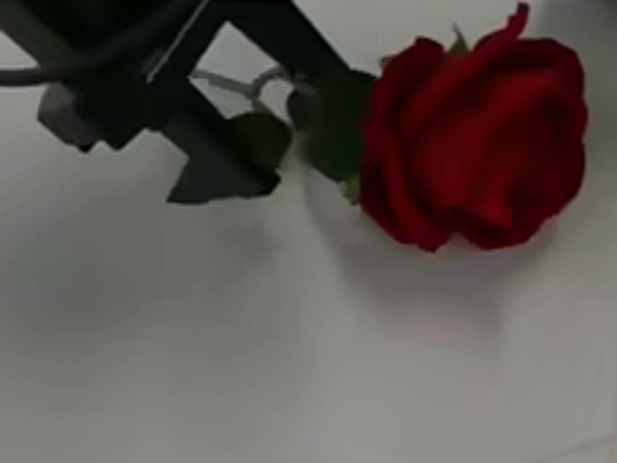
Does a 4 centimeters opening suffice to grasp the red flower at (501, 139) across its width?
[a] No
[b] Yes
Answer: a
